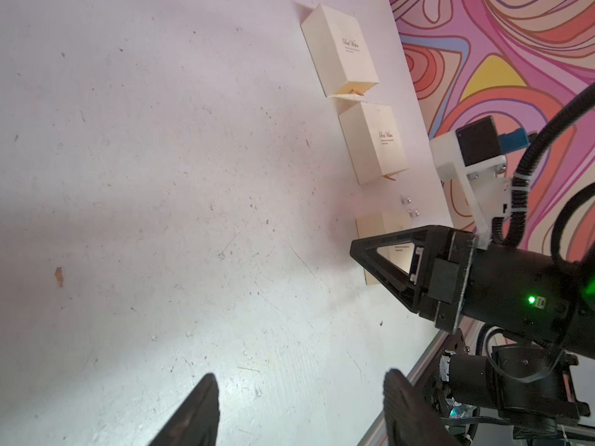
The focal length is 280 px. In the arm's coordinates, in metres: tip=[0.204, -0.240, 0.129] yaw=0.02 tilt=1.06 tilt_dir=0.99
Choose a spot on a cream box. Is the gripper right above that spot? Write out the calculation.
Cream box: pixel (372, 142)
Going straight down, the gripper lands at: (165, 365)
Gap right in the picture ~ 0.200 m
Gap up in the picture ~ 0.228 m
Picture right, in the arm's axes = (cos(yaw), sin(yaw)) = (cos(0.02), sin(0.02)) = (1.000, 0.020)
Picture up, in the arm's axes = (-sin(yaw), cos(yaw)) = (-0.020, 1.000)
Move = gap right * picture right + gap up * picture up = 0.200 * (1.000, 0.020) + 0.228 * (-0.020, 1.000) = (0.195, 0.232) m
Goal = tip + move = (0.204, -0.240) + (0.195, 0.232) = (0.399, -0.008) m
Length of the move = sqrt(0.195**2 + 0.232**2) = 0.303 m
Lined up (within 0.02 m)? 0.303 >= 0.02, so no
